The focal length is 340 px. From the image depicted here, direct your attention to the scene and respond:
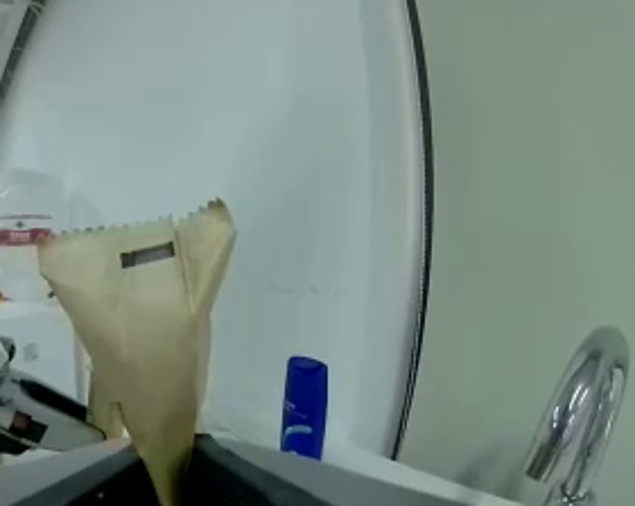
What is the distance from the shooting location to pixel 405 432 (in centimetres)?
54.6

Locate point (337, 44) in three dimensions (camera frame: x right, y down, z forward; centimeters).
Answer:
(4.3, -27.3, 43.6)

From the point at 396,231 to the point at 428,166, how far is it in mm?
124

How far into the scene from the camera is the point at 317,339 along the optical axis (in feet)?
1.514

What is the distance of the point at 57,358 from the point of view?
875 millimetres

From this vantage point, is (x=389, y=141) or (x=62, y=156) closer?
(x=389, y=141)

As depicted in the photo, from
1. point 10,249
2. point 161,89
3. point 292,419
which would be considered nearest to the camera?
point 292,419

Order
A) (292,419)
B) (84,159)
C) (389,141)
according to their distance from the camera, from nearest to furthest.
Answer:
1. (292,419)
2. (389,141)
3. (84,159)

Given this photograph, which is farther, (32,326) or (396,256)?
(32,326)

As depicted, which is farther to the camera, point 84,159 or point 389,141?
point 84,159

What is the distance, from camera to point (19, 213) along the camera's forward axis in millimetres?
777

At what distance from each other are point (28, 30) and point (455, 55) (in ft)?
9.620

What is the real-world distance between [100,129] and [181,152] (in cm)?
47.0

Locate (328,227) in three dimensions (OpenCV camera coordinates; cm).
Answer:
(1.5, -3.3, 45.4)

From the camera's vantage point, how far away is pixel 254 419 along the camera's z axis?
20.42 inches

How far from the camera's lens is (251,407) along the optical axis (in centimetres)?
52.3

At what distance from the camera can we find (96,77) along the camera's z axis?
884 millimetres

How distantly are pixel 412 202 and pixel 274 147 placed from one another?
0.730 feet

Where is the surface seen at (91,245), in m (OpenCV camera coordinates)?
(-0.053, -0.002, 0.069)

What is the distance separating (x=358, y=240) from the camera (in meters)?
0.433

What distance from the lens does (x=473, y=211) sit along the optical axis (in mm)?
515

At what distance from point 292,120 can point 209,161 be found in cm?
18.6

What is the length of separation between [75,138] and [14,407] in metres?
1.135
